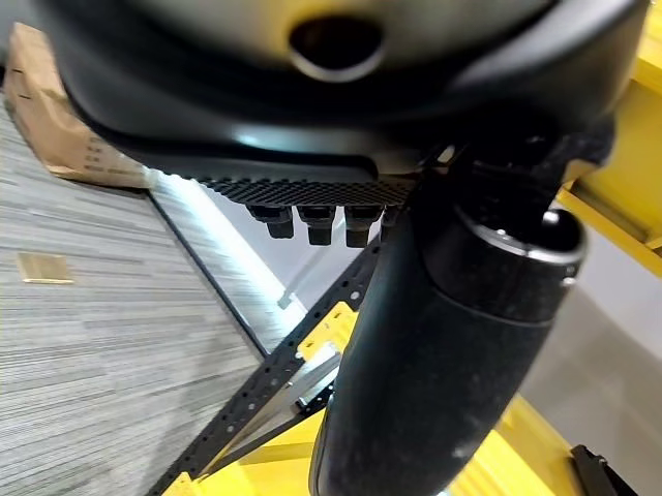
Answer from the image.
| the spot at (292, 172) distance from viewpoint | 0.066 meters |
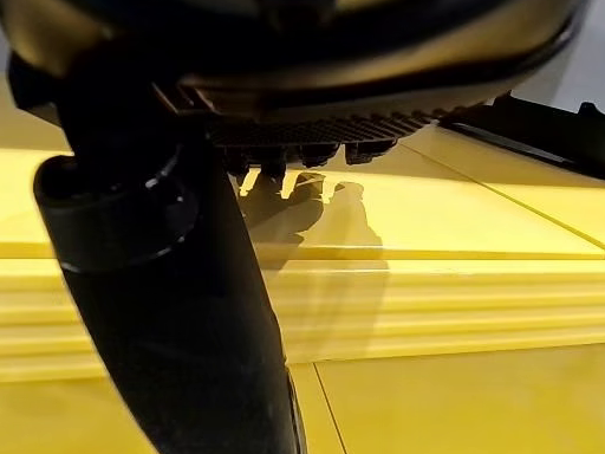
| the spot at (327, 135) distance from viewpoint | 0.073 meters |
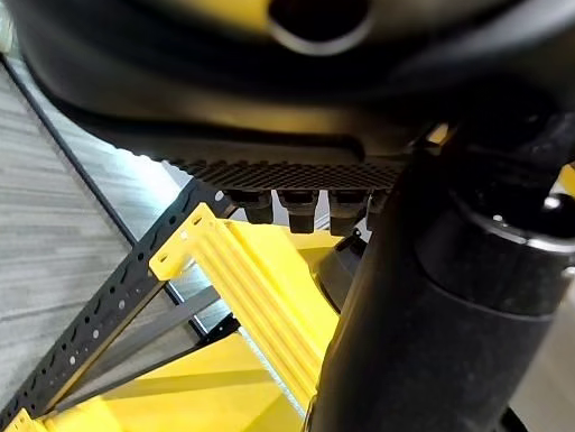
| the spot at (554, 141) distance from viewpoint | 0.055 meters |
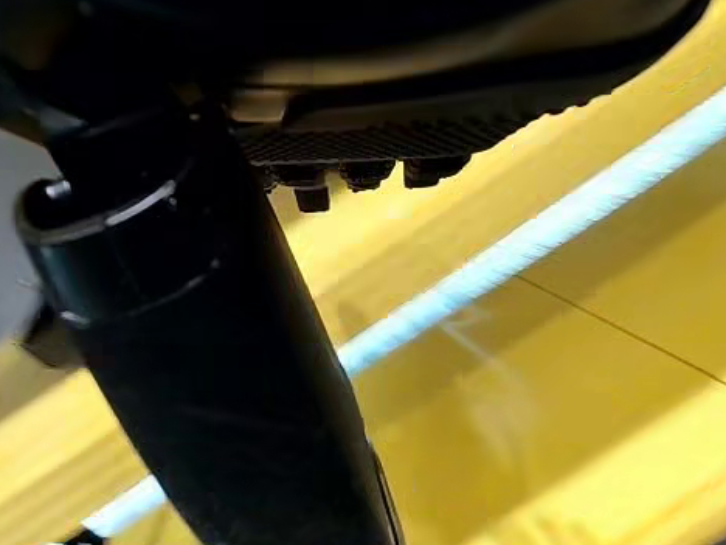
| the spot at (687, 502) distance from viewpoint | 0.427 meters |
